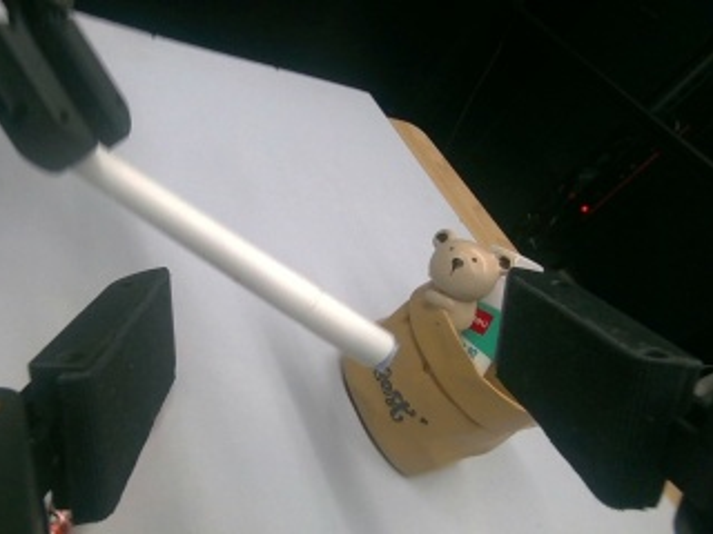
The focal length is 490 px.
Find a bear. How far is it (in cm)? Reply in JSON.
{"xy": [466, 268], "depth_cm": 19.2}
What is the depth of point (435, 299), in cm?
20.4
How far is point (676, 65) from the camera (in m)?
1.15
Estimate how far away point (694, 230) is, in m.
1.51
